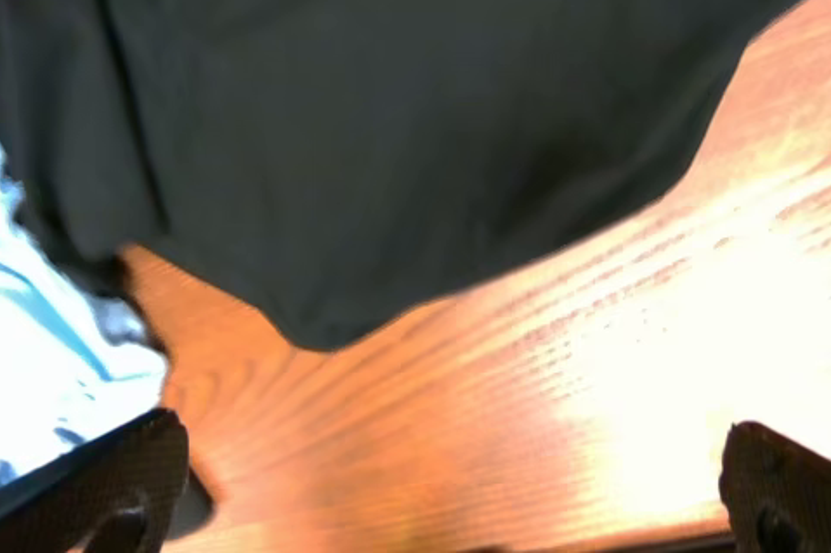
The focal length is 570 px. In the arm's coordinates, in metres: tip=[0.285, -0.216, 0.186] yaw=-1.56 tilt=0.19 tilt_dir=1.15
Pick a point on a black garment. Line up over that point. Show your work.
Black garment: pixel (349, 111)
Where the gripper would land: (526, 168)
Error right in the image ~ -0.088 m
Error up in the image ~ 0.024 m
Image right, in the arm's axes = (cos(yaw), sin(yaw)) = (cos(-1.56), sin(-1.56)) = (0.011, -1.000)
Image up, in the arm's axes = (-sin(yaw), cos(yaw)) = (1.000, 0.011)
Move = error right * image right + error up * image up = -0.088 * (0.011, -1.000) + 0.024 * (1.000, 0.011) = (0.023, 0.088) m
Goal = tip + move = (0.285, -0.216) + (0.023, 0.088) = (0.308, -0.128) m
Distance to move = sqrt(0.023**2 + 0.088**2) = 0.091 m
Lined up before moving (within 0.02 m)? 0.091 >= 0.02, so no
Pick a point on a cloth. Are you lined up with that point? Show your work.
Cloth: pixel (33, 371)
Where the gripper would land: (526, 168)
Error right in the image ~ -0.302 m
Error up in the image ~ -0.143 m
Image right, in the arm's axes = (cos(yaw), sin(yaw)) = (cos(-1.56), sin(-1.56)) = (0.011, -1.000)
Image up, in the arm's axes = (-sin(yaw), cos(yaw)) = (1.000, 0.011)
Move = error right * image right + error up * image up = -0.302 * (0.011, -1.000) + (-0.143) * (1.000, 0.011) = (-0.146, 0.300) m
Goal = tip + move = (0.285, -0.216) + (-0.146, 0.300) = (0.139, 0.084) m
Distance to move = sqrt((-0.146)**2 + 0.300**2) = 0.334 m
Lined up (within 0.02 m)? 0.334 >= 0.02, so no
